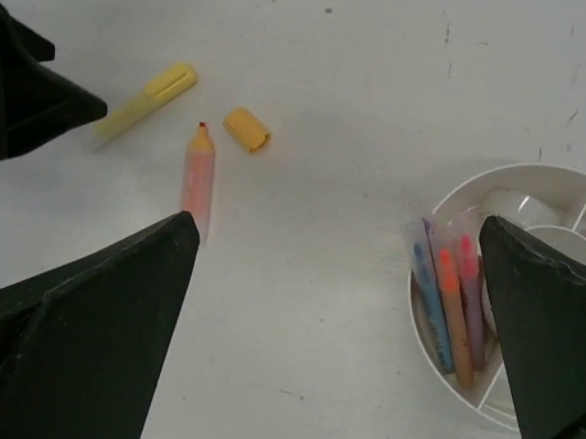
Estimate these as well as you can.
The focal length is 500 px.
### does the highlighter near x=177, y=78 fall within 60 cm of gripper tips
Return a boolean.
true

